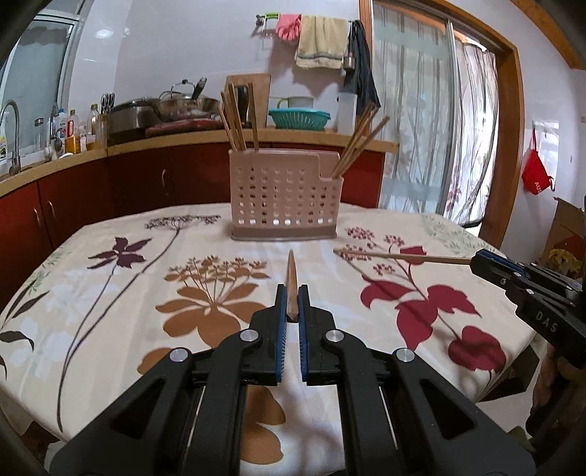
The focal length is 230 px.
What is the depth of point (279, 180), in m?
0.338
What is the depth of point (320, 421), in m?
0.120
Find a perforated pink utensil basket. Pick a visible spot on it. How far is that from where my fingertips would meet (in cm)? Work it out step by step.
Where the fingertips would meet: at (292, 295), depth ≈ 13.1 cm
Perforated pink utensil basket: at (284, 194), depth ≈ 34.7 cm
Ahead = object depth - fingertip depth = 34.7 - 13.1 = 21.6 cm
Right of the fingertips ≈ -1.3 cm
Down from the fingertips ≈ -10.0 cm
Distance = √(ahead² + right² + down²) = √(21.6² + (-1.3)² + (-10.0)²) = 23.8 cm
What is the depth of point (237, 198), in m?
0.344
